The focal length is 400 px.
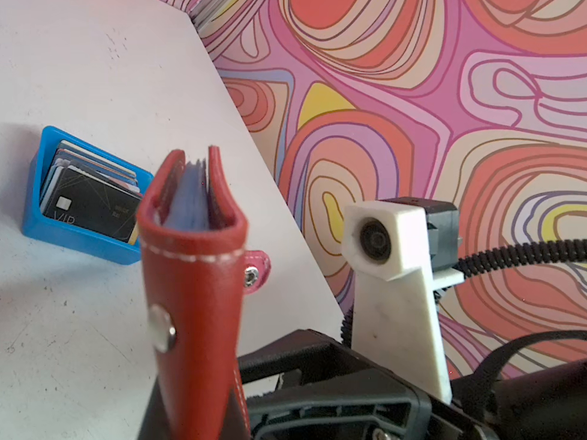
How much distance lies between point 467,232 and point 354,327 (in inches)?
21.93

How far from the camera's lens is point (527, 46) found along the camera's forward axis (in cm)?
68.4

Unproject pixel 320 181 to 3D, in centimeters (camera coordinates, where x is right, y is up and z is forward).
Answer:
(4.4, 7.4, 82.7)

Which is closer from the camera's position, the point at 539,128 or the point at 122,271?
the point at 122,271

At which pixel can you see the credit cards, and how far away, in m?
(92, 199), 0.320 m

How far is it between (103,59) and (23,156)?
226 millimetres

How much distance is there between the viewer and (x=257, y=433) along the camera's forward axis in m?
0.161

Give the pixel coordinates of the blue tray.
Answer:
[69,240]

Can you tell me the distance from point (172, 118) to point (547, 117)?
1.796ft

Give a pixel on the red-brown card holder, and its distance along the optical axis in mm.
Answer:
(194, 306), 62 mm

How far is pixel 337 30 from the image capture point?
0.784 m

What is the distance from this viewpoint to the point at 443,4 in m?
0.716

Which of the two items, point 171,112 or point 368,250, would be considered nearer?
point 368,250

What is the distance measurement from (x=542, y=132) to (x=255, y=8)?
54.8 cm

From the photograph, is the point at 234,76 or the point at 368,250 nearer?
the point at 368,250

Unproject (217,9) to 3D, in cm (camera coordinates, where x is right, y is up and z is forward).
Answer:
(-17.1, 44.8, 86.2)

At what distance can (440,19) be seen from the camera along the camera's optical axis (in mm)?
720

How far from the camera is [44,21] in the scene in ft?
1.362

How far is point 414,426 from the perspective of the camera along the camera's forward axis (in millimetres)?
190

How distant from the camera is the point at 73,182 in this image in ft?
0.992
